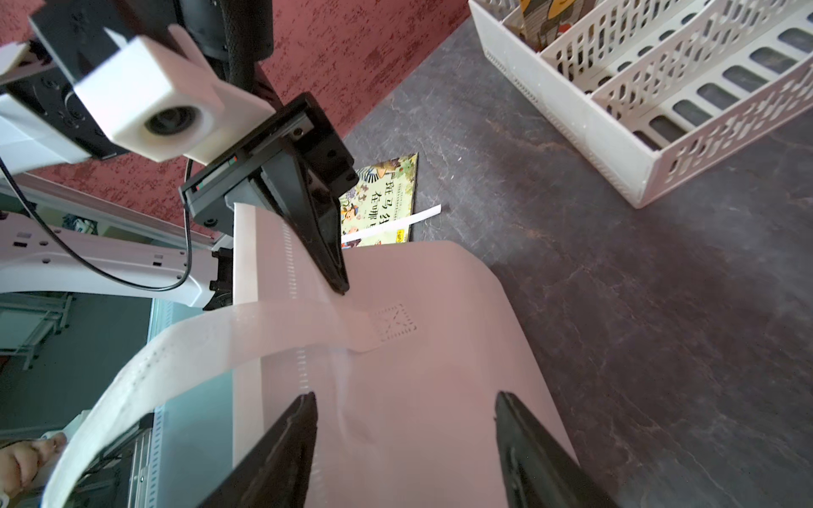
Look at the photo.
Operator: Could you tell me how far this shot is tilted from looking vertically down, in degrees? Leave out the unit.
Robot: 35
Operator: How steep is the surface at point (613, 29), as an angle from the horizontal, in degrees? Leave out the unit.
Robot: 89
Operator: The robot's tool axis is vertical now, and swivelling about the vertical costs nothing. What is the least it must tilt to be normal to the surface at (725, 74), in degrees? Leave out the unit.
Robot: 6
